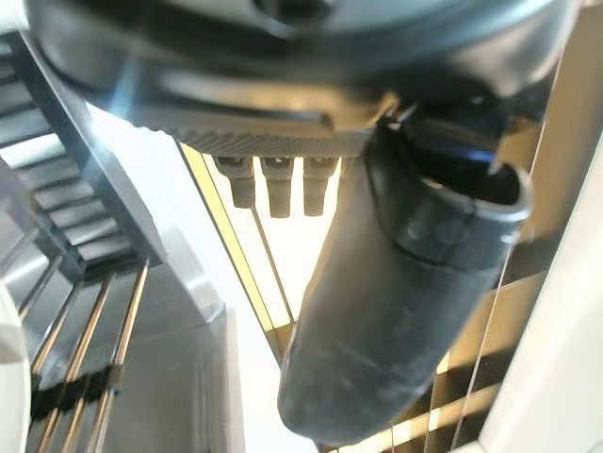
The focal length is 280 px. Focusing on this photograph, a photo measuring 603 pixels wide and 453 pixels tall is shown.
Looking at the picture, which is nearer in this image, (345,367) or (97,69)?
(97,69)

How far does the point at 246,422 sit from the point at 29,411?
0.17m

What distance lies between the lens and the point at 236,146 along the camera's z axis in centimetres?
7.6

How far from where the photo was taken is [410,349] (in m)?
0.06

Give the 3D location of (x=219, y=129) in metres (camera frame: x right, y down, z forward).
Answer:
(-0.022, -0.024, 0.064)

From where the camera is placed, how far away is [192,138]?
69mm

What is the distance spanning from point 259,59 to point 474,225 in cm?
4.5

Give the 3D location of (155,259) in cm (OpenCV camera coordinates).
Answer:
(-15.1, 1.9, 27.1)

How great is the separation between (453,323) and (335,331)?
0.085 ft

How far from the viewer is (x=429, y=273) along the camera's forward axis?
5.4 cm

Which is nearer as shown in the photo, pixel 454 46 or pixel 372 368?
pixel 454 46

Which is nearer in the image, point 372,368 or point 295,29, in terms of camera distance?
point 295,29

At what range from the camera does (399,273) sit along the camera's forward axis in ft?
0.18

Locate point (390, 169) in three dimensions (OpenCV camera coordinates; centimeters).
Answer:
(1.4, -1.2, 5.2)

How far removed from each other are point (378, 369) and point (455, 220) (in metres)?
0.04

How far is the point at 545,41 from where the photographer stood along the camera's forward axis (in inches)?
1.69

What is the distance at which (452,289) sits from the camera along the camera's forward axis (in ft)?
0.18

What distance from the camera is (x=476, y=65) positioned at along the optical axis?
0.148 ft

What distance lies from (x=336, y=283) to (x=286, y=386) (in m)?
0.04

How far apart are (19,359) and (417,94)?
248mm

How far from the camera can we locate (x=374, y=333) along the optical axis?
0.06 m
